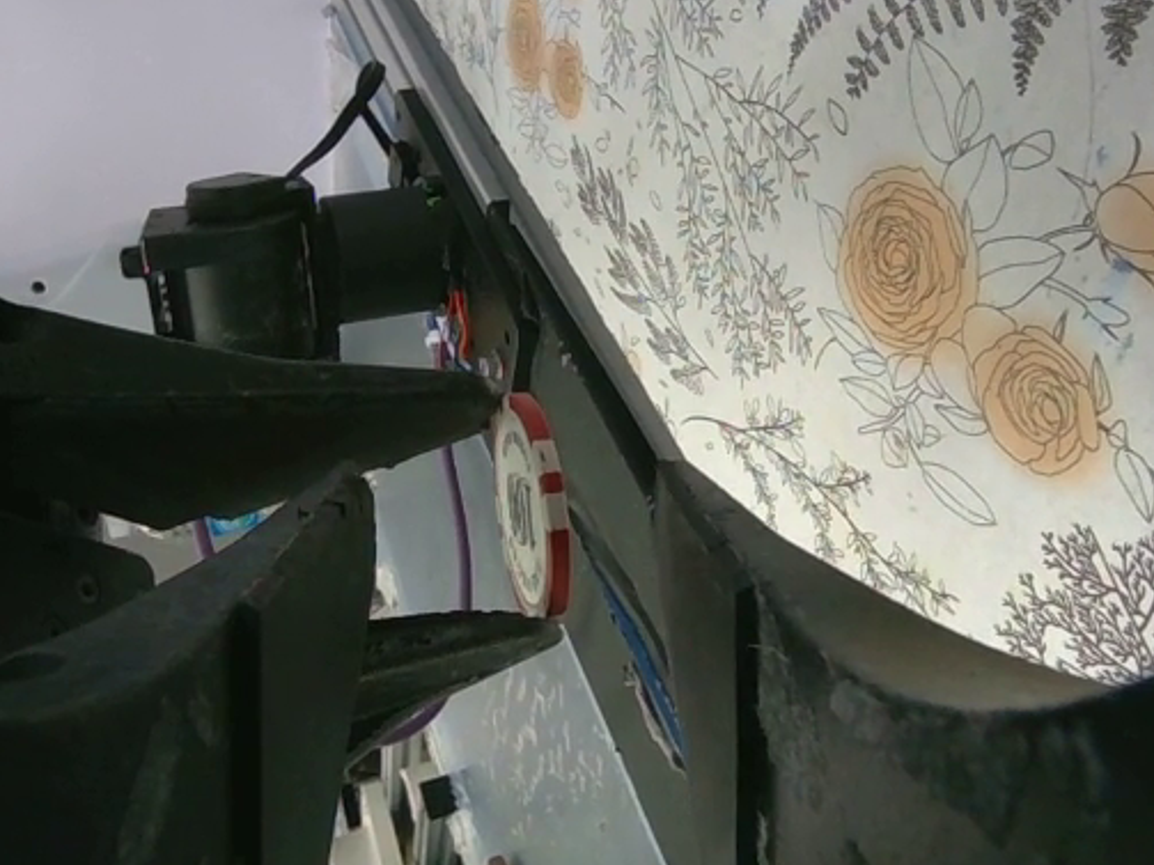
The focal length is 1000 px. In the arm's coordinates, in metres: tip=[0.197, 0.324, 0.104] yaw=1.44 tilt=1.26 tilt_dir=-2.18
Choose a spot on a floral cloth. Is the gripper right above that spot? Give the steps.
Floral cloth: pixel (978, 131)
Going straight down, the gripper lands at: (513, 472)
Offset right in the image ≈ -0.021 m (as if seen from straight overhead; perspective puts the point's pixel right of the landing spot)
Offset up in the image ≈ 0.040 m
Image right, in the arm's axes = (cos(yaw), sin(yaw)) = (cos(1.44), sin(1.44)) = (0.130, 0.991)
Image up, in the arm's axes = (-sin(yaw), cos(yaw)) = (-0.991, 0.130)
Move = offset right × image right + offset up × image up = -0.021 × (0.130, 0.991) + 0.040 × (-0.991, 0.130) = (-0.042, -0.016) m
New position = tip + move = (0.197, 0.324) + (-0.042, -0.016) = (0.155, 0.308) m
Distance to move = √((-0.042)² + (-0.016)²) = 0.045 m
Lined up (within 0.02 m)? 0.045 ≥ 0.02, so no
